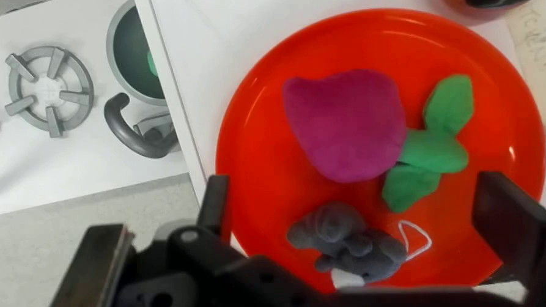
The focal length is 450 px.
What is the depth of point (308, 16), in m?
0.258
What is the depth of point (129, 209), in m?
1.216
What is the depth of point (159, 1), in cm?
26.2
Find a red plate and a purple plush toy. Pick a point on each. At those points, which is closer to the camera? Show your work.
Red plate: at (408, 44), depth: about 25.1 cm
Purple plush toy: at (343, 108), depth: about 22.7 cm
Comparison: 22.7 < 25.1
Answer: purple plush toy
